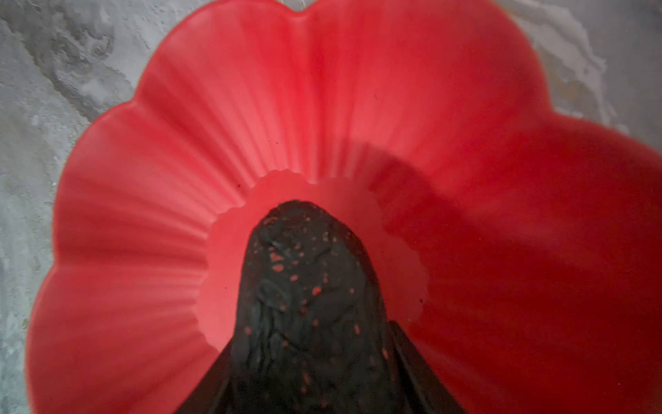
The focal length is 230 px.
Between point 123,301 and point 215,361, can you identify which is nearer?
point 215,361

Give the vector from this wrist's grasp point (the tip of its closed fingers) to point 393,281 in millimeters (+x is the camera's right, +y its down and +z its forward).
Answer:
(40, -14, 21)

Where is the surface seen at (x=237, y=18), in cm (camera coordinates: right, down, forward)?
(-3.3, -7.3, 9.8)

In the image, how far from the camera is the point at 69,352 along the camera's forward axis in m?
0.121

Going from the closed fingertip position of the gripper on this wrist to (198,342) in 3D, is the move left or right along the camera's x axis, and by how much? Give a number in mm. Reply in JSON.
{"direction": "left", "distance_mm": 70}

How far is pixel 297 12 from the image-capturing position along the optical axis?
89mm

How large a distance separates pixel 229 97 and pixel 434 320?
0.141 m

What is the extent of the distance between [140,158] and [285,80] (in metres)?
0.089

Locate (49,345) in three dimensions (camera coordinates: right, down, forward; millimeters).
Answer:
(-136, 69, 119)

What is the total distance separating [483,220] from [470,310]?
0.037m

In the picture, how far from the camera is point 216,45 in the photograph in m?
0.105

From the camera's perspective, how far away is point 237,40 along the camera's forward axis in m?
0.103

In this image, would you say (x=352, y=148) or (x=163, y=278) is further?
(x=163, y=278)

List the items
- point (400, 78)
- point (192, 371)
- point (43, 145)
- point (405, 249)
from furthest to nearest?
point (43, 145), point (192, 371), point (405, 249), point (400, 78)

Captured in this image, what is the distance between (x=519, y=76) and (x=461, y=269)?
6.8 cm

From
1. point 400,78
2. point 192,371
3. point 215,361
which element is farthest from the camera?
point 192,371

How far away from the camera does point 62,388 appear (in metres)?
0.116

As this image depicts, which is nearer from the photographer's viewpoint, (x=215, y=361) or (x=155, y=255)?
(x=215, y=361)

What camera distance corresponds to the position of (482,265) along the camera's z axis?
0.300 feet

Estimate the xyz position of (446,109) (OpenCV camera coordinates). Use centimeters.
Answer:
(4.7, -3.2, 8.3)

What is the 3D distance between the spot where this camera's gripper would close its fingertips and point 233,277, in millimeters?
68

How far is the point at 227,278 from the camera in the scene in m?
0.142

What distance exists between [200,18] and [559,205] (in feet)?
0.488

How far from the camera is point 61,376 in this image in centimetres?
11.8

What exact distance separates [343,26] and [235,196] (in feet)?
0.331

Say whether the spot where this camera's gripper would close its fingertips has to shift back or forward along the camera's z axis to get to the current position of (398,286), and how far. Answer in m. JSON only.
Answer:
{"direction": "forward", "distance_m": 0.020}

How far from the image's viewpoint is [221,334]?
14.1cm
